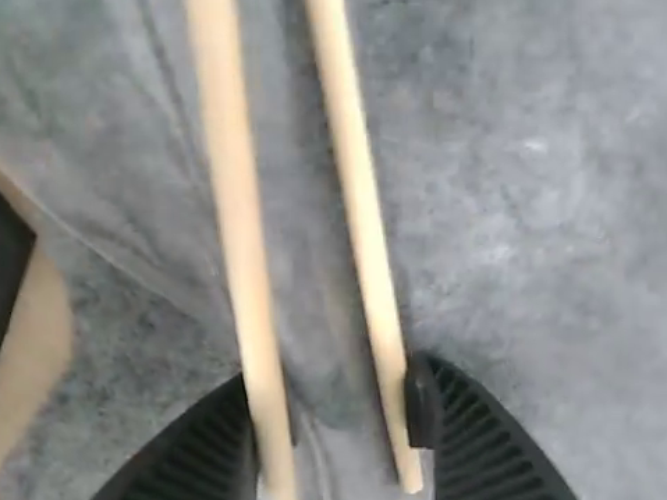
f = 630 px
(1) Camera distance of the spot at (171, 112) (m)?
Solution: 0.111 meters.
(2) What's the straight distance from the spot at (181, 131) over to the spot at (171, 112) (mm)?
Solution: 4 millimeters.
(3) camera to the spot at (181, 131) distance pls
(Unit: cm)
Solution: 11.2 centimeters.
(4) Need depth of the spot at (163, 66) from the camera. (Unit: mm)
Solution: 109 millimeters.
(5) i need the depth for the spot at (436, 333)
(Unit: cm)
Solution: 11.8 centimeters.
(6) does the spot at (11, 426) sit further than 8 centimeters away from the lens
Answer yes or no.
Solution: Yes.
